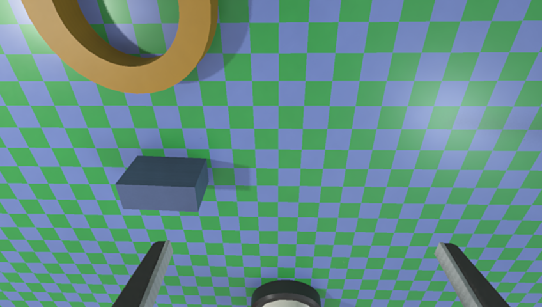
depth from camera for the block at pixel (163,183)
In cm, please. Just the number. 22.5
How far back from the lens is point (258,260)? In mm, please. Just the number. 331
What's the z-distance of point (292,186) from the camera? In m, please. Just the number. 0.272
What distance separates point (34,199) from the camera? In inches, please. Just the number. 11.4
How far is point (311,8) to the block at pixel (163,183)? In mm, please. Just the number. 167
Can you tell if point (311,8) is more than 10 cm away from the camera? yes
